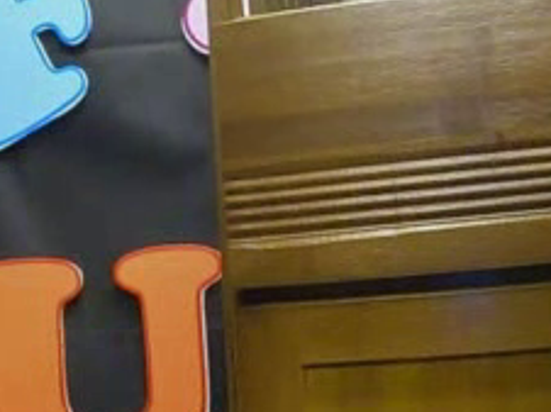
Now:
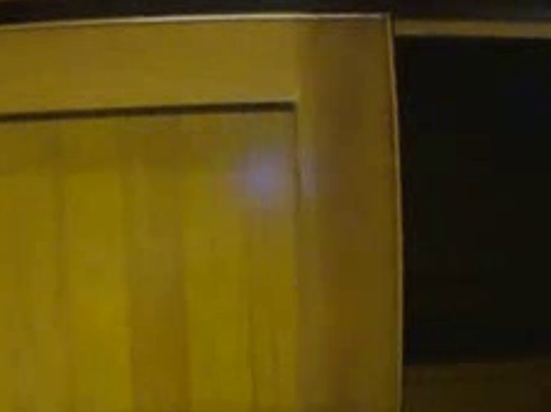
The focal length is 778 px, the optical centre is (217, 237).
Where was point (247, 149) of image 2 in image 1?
out of view
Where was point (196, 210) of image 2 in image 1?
out of view
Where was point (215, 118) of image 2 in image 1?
out of view
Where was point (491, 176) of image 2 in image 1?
out of view
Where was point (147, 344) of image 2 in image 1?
out of view
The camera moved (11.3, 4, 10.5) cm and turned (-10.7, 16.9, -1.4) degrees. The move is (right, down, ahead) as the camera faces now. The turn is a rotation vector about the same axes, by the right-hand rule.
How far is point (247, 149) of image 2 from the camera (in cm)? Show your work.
Same point in image 1: out of view, so can't triangulate
Depth by eye ≈ 24.1 cm
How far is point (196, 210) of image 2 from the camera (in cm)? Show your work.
Same point in image 1: out of view, so can't triangulate
Depth by eye ≈ 24.3 cm
